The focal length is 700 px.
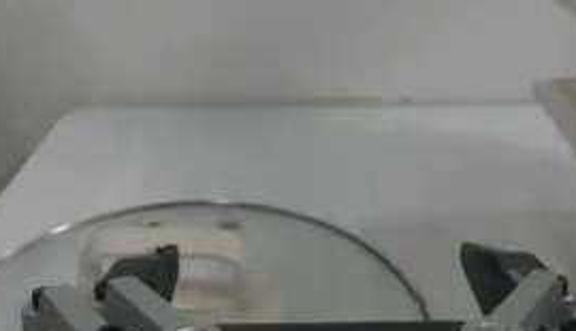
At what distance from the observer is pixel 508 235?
1.560 feet

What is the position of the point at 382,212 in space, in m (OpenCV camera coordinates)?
(0.067, 0.032, 0.502)

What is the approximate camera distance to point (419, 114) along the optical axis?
649 mm

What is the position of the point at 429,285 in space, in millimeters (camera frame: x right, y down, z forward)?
(85, 71, 432)

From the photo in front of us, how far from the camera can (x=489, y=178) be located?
543 mm

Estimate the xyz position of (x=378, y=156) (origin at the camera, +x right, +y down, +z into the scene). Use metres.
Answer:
(0.074, -0.008, 0.578)

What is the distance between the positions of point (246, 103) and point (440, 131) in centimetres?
18.6

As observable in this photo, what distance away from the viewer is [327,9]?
63.0cm

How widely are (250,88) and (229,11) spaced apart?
0.255 feet

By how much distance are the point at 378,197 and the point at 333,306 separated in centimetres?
13.2

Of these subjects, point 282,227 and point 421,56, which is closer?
point 282,227

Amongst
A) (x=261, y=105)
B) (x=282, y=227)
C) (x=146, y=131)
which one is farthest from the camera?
(x=261, y=105)

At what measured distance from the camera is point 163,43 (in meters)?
0.649

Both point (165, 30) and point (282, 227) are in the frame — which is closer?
point (282, 227)

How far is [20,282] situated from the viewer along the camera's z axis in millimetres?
433

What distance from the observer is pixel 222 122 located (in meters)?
0.637

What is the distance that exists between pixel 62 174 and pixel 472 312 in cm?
33.0

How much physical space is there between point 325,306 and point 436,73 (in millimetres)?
321

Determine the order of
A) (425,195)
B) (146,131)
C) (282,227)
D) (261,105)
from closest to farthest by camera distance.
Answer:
(282,227), (425,195), (146,131), (261,105)

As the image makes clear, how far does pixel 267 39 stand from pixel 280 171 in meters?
0.149

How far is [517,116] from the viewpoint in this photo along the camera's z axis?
0.641 metres

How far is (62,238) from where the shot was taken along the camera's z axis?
0.478m

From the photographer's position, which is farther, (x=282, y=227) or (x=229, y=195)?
(x=229, y=195)
